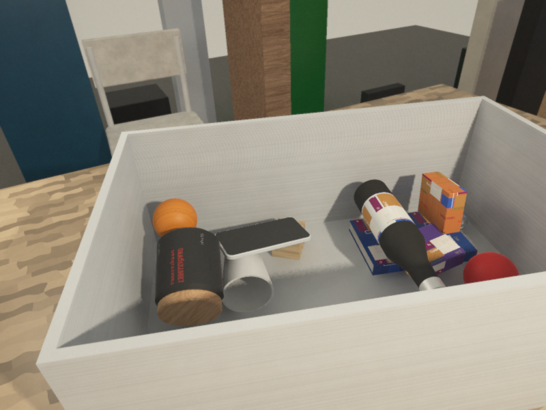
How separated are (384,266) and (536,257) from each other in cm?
21.9

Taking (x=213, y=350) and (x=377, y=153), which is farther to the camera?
(x=377, y=153)

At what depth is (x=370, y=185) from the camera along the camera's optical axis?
2.135 ft

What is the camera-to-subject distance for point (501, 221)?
648 millimetres

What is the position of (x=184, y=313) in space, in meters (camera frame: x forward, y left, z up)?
(0.505, 0.114, -0.139)

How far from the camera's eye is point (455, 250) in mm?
593

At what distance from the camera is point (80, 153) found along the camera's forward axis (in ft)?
6.484

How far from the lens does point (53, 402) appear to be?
479 millimetres

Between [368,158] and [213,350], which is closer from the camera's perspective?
[213,350]

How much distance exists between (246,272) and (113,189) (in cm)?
20.4

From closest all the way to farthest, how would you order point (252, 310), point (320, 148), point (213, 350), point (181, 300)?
1. point (213, 350)
2. point (181, 300)
3. point (252, 310)
4. point (320, 148)

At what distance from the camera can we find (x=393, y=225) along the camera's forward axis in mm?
567

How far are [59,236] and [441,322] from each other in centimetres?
69.3

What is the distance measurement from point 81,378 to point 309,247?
1.491 ft

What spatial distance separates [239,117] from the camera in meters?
1.728

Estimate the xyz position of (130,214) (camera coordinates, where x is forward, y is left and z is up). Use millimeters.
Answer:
(550, 199, -13)

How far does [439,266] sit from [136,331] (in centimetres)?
43.6

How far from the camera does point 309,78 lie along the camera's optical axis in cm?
280.0

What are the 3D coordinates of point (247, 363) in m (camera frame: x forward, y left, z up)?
(0.314, 0.020, -0.126)

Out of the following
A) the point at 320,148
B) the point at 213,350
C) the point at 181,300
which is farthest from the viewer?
the point at 320,148

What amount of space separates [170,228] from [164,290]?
10.6 cm

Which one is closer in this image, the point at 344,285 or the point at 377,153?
the point at 344,285

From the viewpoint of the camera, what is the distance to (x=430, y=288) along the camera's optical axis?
48.9cm
